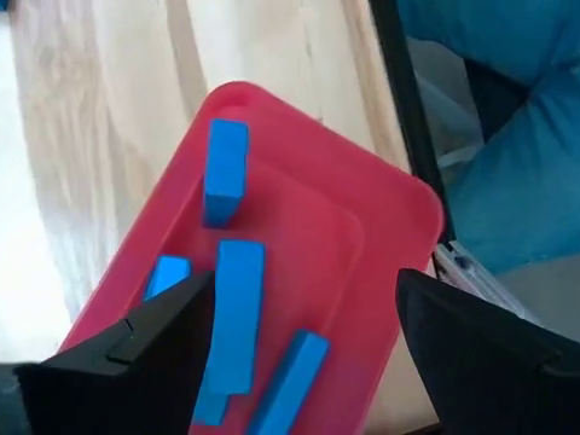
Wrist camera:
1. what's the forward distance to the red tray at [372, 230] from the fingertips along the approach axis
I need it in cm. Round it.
~13 cm
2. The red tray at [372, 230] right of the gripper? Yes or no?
yes
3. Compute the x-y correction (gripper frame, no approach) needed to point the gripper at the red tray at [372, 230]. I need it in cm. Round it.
5 cm to the right and 3 cm down
